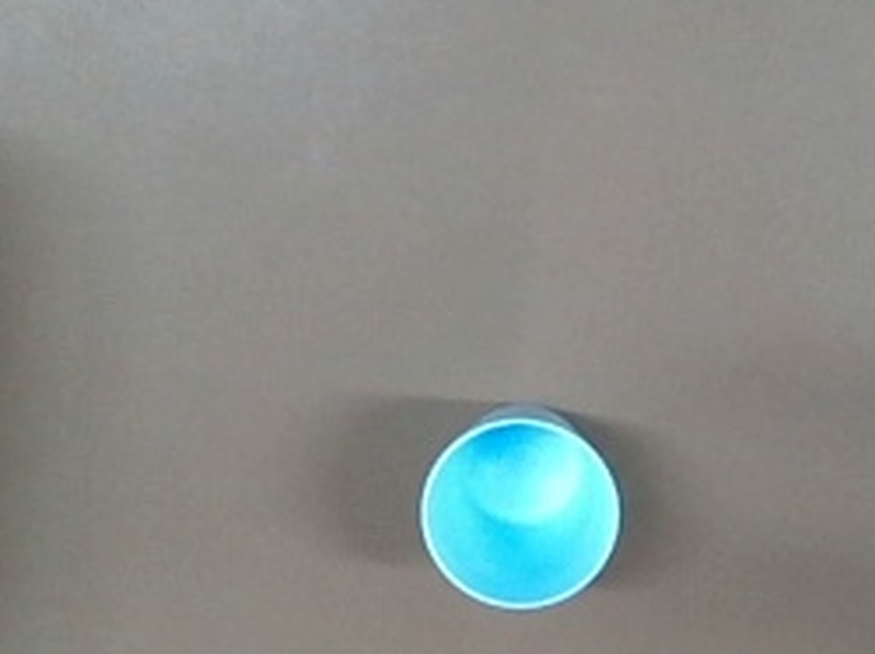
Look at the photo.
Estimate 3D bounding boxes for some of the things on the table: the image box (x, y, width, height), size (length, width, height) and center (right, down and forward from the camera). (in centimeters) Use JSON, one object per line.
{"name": "blue cup", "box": [420, 406, 200, 203], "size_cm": [7.6, 7.4, 5.9], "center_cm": [3.6, 7.8, 58.4]}

